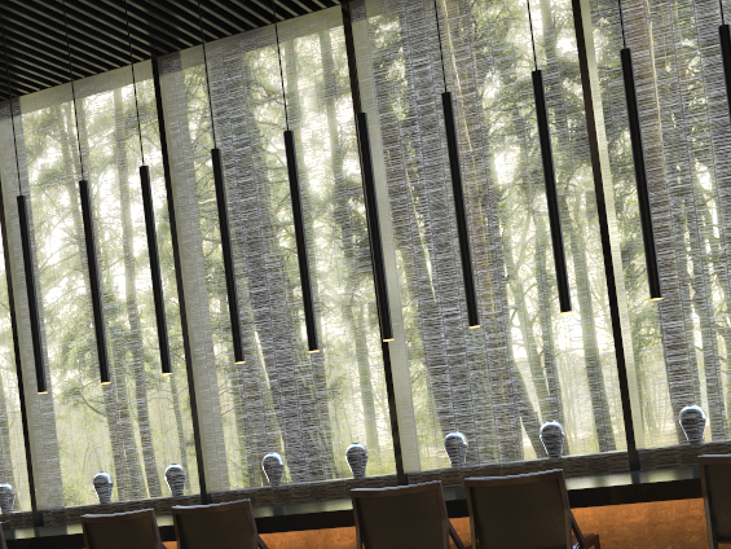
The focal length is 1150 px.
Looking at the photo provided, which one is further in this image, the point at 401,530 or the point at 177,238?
the point at 177,238

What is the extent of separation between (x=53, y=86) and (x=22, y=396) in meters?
2.35

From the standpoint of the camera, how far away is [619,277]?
719 cm

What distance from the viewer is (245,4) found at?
7.67 metres

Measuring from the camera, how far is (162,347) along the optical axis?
682 cm

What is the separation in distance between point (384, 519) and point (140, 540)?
1.39 m

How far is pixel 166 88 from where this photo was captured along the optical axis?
8.44 metres

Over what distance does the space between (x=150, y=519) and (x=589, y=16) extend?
4.05 m

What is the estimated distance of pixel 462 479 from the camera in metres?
7.33

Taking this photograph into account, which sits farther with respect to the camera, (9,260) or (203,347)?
(9,260)

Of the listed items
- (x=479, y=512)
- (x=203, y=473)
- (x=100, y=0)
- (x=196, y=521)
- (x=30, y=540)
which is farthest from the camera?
(x=203, y=473)

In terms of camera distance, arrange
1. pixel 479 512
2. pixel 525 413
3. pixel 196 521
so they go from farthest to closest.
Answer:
pixel 525 413 > pixel 196 521 > pixel 479 512

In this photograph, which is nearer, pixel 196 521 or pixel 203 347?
pixel 196 521

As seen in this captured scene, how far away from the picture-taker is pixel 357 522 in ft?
17.8

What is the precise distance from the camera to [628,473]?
6.25m

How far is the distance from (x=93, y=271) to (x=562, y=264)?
114 inches

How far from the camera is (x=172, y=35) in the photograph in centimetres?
801

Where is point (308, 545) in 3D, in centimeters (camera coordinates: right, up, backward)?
(-32, -153, -634)

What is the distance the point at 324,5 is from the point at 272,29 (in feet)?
1.56

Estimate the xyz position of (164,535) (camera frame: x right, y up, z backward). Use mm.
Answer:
(-1131, -1466, -6308)

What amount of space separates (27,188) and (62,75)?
932mm

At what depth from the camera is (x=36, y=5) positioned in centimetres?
728

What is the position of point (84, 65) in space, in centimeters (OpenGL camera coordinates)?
(-203, 149, -840)
